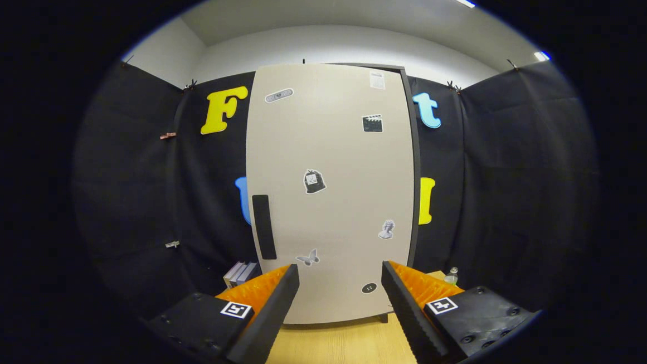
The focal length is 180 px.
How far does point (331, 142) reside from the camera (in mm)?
327

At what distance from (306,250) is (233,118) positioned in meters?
0.817

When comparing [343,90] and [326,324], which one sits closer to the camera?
[343,90]

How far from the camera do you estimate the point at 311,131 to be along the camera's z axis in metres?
0.322

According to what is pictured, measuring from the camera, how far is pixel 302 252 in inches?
12.84

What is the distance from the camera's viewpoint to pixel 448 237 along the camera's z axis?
0.911 metres

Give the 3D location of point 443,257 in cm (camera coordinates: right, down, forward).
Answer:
(78.5, 57.2, 91.5)

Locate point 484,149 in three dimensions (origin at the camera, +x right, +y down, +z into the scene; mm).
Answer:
(920, -234, 735)

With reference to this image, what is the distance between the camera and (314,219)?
0.328 meters

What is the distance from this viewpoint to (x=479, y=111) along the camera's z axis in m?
0.729

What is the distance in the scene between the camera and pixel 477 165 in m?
0.800

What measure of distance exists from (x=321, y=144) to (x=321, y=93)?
0.395ft

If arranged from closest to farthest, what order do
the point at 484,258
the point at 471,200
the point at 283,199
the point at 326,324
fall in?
the point at 283,199 → the point at 326,324 → the point at 484,258 → the point at 471,200

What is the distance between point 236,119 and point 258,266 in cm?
77.6

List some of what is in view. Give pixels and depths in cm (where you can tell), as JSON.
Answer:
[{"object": "wooden table", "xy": [334, 349]}, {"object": "dark vertical handle", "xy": [263, 227]}, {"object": "shoe cabinet", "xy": [334, 164], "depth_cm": 33.0}, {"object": "small bottle", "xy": [451, 275], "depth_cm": 47.5}]

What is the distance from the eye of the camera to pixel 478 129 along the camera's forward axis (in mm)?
768

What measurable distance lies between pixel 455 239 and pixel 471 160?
1.978ft

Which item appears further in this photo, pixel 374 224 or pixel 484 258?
pixel 484 258
